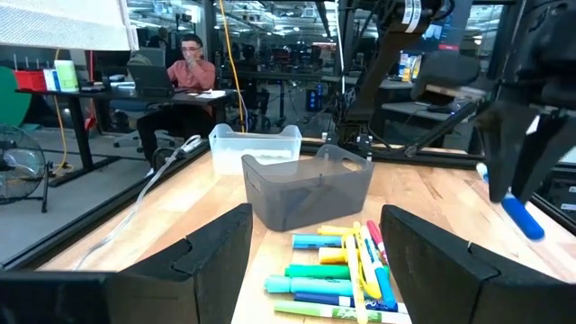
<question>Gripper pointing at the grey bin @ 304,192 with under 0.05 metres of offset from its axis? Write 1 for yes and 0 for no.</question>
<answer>0</answer>
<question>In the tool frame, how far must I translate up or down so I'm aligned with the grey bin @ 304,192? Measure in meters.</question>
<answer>Shift 0.122 metres down.</answer>
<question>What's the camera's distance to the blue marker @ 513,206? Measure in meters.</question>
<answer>Looks like 0.216 metres.</answer>
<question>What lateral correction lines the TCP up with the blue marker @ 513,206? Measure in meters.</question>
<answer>Should be 0.157 metres to the right.</answer>
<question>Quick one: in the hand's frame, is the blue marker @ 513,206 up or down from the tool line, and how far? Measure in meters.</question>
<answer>Move 0.047 metres down.</answer>
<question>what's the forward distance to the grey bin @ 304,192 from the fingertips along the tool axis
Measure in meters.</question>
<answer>0.281 metres from the fingertips.</answer>
